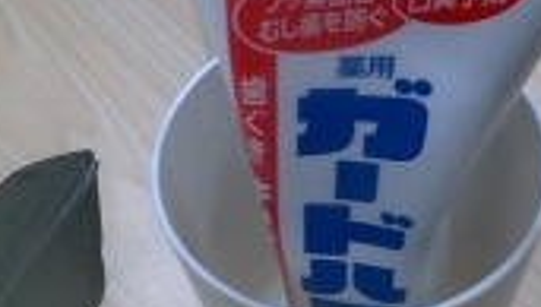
Input: Could you tell me how far apart the spot at <403, 286> and the spot at <321, 106> really are (cm)?
Output: 4 cm.
Input: Could you tell me how far apart the spot at <422, 156> and the spot at <77, 305> really are (cm)?
Output: 5 cm.
Input: how far away is the spot at <83, 305> from the spot at <188, 131>
Give it in cm.
Output: 6 cm.
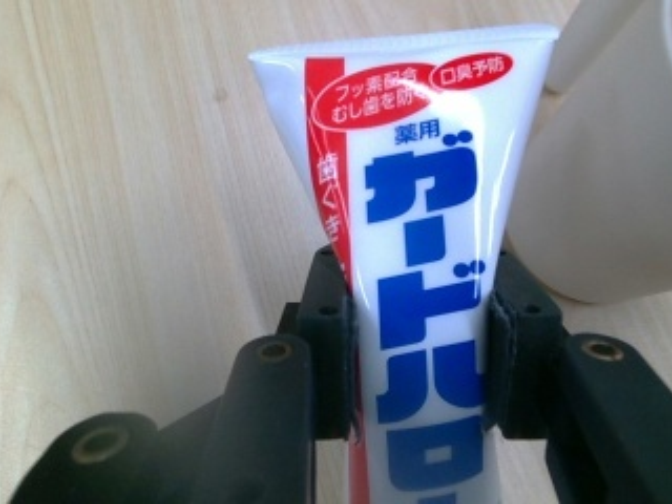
Input: Could you tell me how far apart the toothpaste tube seen at <418, 261> and the spot at <284, 427> really are (cm)?
Output: 4 cm.
Input: Could you tell me how far apart the spot at <141, 397> and the spot at <664, 232> really are (cm)?
Output: 16 cm.
Input: how far away is the spot at <437, 385> from the spot at <265, 223>
Give it in cm.
Output: 11 cm.
